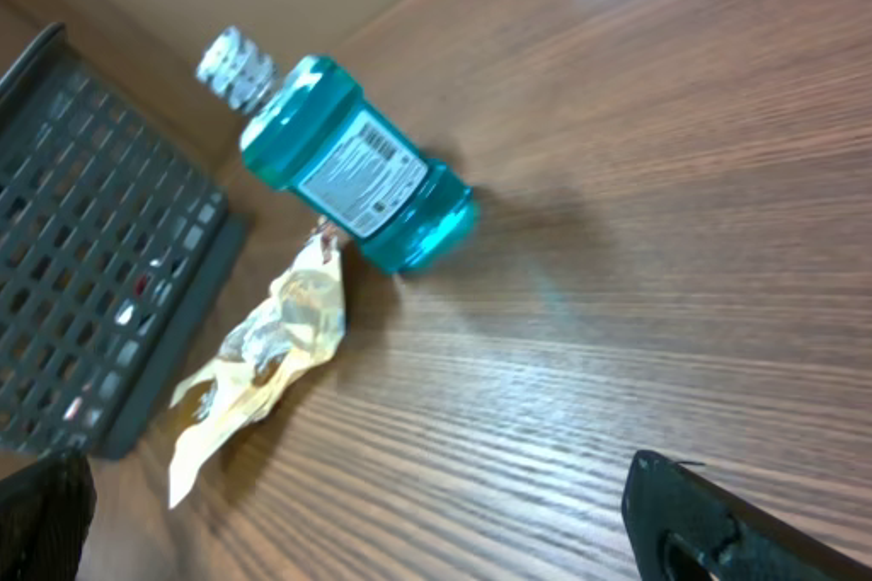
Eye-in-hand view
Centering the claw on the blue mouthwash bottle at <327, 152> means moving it 0.7 inches to the left and 0.2 inches up.
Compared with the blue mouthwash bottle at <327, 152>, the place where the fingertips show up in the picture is lower.
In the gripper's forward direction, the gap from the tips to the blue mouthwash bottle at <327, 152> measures 9.3 inches.
